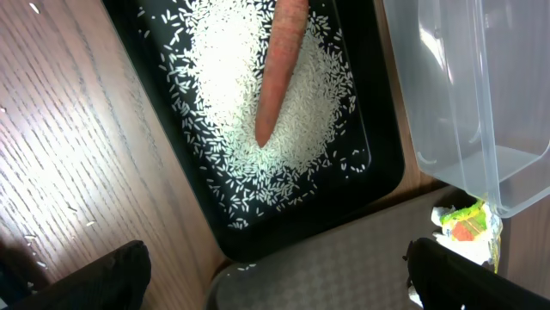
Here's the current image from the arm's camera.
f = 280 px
Gripper needs to face the carrot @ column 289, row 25. What's the shift across and up/down? -> 0.9 cm right, 6.8 cm up.
Along the line the hand is pointing, how far ahead of the fingertips does the carrot lie? -> ~16.7 cm.
The black tray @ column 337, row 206 within 42 cm of the fingers' ends? -> Yes.
